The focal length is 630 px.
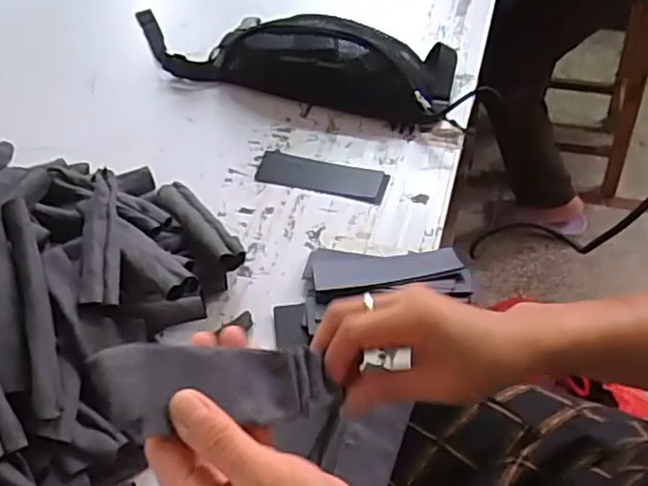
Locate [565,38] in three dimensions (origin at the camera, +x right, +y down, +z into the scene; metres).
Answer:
(0.514, -0.434, 1.345)

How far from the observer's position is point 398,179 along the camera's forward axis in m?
0.75

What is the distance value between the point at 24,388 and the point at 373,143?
476 millimetres

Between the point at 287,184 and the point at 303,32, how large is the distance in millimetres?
198

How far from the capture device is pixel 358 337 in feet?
1.22

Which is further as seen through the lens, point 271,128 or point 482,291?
point 482,291

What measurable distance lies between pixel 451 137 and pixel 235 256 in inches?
13.06

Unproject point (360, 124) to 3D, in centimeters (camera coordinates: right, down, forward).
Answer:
(4.6, -15.1, 81.0)

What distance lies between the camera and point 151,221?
0.66 meters

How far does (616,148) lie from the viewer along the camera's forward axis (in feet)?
5.11

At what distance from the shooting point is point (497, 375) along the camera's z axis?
37.5cm

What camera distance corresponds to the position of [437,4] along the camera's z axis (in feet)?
3.18

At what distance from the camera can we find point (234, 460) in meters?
0.30

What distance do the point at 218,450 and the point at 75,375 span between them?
0.912 ft

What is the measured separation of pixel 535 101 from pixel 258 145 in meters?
0.95

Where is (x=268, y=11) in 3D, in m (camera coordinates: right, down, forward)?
(-0.105, -0.442, 1.211)

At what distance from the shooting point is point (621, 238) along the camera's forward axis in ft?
5.07

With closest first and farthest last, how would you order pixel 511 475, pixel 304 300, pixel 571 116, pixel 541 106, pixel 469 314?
pixel 469 314 < pixel 511 475 < pixel 304 300 < pixel 541 106 < pixel 571 116

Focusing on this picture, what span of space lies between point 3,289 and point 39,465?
0.471ft

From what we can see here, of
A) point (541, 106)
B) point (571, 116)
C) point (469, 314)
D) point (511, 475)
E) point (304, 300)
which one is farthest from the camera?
point (571, 116)

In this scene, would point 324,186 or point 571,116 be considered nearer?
point 324,186

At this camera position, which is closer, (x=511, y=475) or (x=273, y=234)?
(x=511, y=475)

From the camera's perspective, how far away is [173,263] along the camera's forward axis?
567mm
